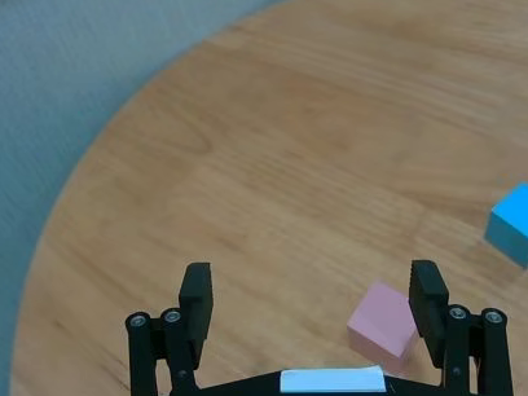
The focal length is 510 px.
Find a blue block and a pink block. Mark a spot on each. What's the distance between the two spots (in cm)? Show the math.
Blue block: pixel (527, 221), depth ≈ 28.0 cm
Pink block: pixel (381, 325), depth ≈ 25.4 cm
Gap in the image plane ≈ 9.9 cm
Depth gap = 28.0 - 25.4 = 2.6 cm
Total distance = sqrt(gap in the image plane^2 + depth gap^2) = sqrt(9.9^2 + 2.6^2) = 10.2 cm
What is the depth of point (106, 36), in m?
0.437
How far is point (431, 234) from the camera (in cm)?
31.8
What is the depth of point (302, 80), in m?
0.439
